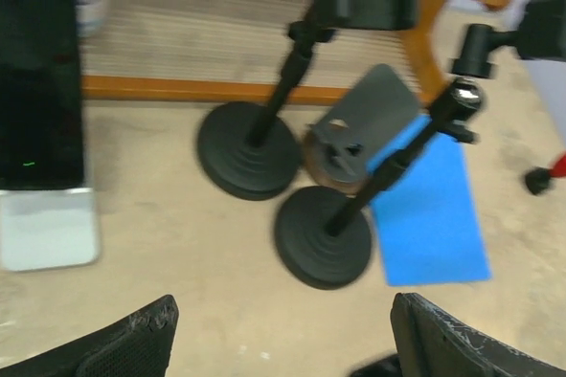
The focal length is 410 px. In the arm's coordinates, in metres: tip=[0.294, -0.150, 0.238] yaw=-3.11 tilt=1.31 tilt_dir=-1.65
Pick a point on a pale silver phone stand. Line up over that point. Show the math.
Pale silver phone stand: pixel (46, 228)
Where the gripper would land: (195, 376)
Gap right in the picture ≈ -0.130 m
Gap up in the picture ≈ 0.102 m
Picture right, in the arm's axes = (cos(yaw), sin(yaw)) = (cos(-3.11), sin(-3.11)) = (-1.000, -0.032)
Picture up, in the arm's axes = (-sin(yaw), cos(yaw)) = (0.032, -1.000)
Move = gap right · picture right + gap up · picture up = -0.130 · (-1.000, -0.032) + 0.102 · (0.032, -1.000) = (0.133, -0.098) m
New position = tip + move = (0.294, -0.150) + (0.133, -0.098) = (0.427, -0.248) m
Distance to move = √(0.133² + (-0.098)²) = 0.165 m
Lined up to begin with (within 0.02 m)? 0.165 ≥ 0.02, so no
